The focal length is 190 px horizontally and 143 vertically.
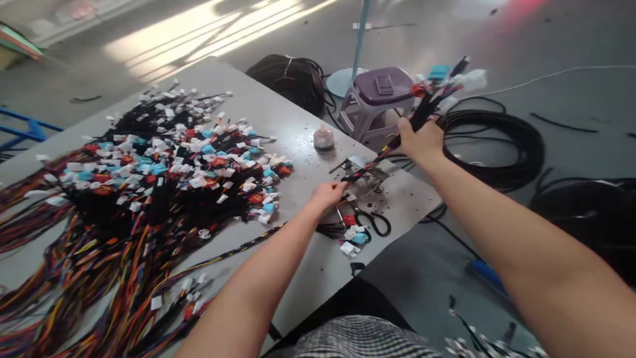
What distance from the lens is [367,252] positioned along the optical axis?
1.707 feet

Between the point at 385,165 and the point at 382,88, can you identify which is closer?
the point at 385,165

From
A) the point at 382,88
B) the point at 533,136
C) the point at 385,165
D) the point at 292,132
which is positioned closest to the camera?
the point at 385,165

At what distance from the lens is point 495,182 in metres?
1.384

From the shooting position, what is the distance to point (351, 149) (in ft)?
2.053

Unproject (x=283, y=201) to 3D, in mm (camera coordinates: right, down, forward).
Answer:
(-103, 88, 572)

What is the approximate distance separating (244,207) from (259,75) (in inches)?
64.41

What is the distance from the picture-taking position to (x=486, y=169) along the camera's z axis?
54.75 inches

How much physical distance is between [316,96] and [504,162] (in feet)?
4.618

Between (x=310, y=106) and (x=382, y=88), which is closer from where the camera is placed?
(x=382, y=88)

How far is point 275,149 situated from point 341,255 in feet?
1.508

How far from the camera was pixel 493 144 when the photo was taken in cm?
138.3

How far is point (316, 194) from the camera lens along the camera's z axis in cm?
44.4

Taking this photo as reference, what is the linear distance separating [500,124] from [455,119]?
0.315m

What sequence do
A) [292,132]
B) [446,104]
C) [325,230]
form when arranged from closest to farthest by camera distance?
[446,104]
[325,230]
[292,132]

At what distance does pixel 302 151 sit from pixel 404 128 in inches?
13.23

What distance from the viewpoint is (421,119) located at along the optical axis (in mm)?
357

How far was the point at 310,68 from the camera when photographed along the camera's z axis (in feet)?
4.221

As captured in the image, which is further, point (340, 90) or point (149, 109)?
point (340, 90)

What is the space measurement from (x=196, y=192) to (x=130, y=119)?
474mm

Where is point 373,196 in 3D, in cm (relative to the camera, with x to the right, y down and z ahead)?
(15.8, 6.5, 56.6)

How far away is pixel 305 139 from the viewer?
636 mm

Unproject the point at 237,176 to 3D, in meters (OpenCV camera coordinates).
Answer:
(-0.232, -0.009, 0.541)
